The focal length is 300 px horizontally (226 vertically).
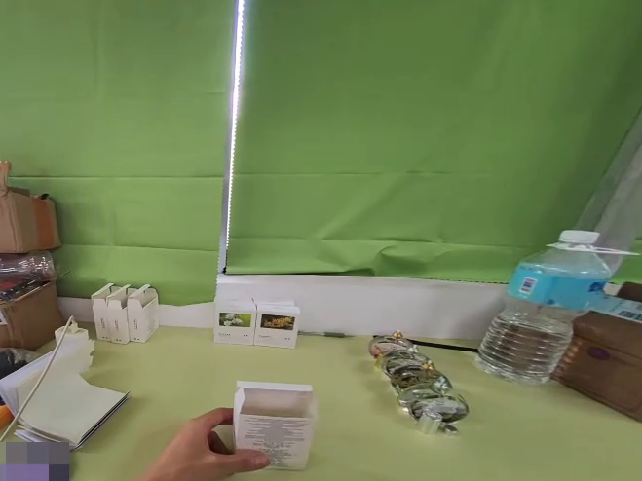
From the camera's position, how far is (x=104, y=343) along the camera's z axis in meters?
0.481

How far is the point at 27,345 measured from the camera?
1.285 feet

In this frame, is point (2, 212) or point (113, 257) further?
point (113, 257)

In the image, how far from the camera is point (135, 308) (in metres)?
0.489

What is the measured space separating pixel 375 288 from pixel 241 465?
496mm

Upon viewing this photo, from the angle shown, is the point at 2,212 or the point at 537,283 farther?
the point at 537,283

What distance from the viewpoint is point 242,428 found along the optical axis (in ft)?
0.982

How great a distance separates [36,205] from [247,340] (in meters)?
0.553

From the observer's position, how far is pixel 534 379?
0.677m

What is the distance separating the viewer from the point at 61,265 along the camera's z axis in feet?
1.691

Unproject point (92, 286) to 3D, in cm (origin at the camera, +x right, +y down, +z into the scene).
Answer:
(-46.1, 12.5, 52.0)

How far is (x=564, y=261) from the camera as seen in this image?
61.4 centimetres

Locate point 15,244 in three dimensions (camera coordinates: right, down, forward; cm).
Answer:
(-52.2, 0.0, 39.0)

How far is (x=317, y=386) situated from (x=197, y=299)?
0.290 meters

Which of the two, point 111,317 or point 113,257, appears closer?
point 111,317

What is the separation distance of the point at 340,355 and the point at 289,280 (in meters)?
0.203

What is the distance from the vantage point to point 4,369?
12.00 inches

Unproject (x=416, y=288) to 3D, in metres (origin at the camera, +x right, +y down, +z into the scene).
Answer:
(0.177, 0.131, 0.740)

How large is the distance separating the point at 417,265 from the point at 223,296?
444 mm

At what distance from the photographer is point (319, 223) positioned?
2.411 ft

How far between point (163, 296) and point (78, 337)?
8.07 inches
